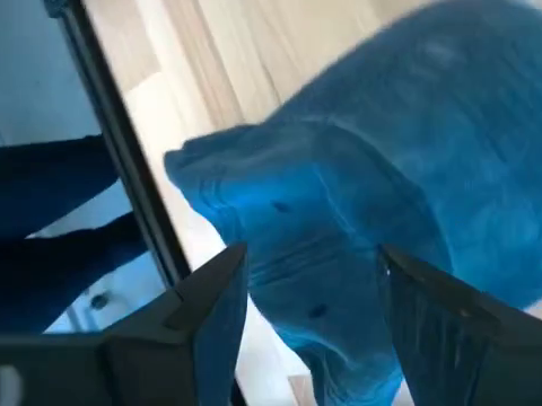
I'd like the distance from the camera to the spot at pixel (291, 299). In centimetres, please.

Looks like 17.5 centimetres.

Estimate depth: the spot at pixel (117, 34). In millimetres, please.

Roughly 266 millimetres.

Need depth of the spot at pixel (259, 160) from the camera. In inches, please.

Approximately 6.5 inches.

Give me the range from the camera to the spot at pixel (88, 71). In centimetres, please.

I'd say 27.8 centimetres.

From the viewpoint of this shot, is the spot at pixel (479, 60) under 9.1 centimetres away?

No

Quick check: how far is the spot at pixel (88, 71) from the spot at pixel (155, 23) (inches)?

Roughly 2.8 inches in a straight line.

